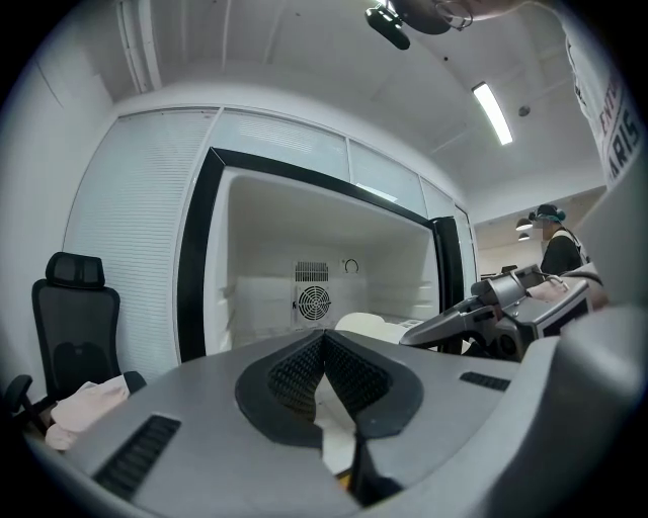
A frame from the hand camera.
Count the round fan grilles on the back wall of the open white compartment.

There is one round fan grille.

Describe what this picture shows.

A fisheye view from a gripper with dark textured jaws shows a white room with an open refrigerator-like compartment, an office chair with cloth on it, and a person in a cap off to the right.

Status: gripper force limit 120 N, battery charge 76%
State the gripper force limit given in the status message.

The gripper force limit is 120 N.

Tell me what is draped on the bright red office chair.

The chair is black; a pale cloth is on it.

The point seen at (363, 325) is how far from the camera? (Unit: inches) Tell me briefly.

Approximately 7.4 inches.

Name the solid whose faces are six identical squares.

That solid is a cube.

